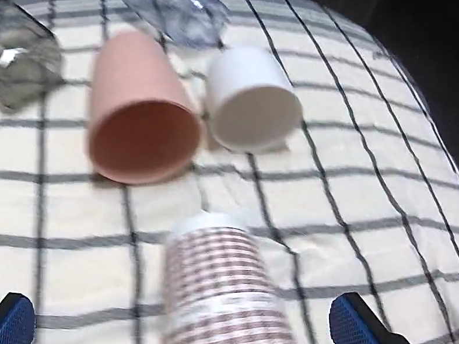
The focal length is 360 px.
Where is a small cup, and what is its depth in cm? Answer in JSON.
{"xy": [253, 98], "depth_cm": 23.0}
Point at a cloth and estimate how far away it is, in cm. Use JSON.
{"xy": [22, 241], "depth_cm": 21.2}
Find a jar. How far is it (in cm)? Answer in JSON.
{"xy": [13, 62], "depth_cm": 23.8}
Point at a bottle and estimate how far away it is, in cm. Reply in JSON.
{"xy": [172, 0], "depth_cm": 29.8}
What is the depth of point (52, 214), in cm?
22.6
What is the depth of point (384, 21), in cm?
77.3
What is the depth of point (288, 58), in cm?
35.0
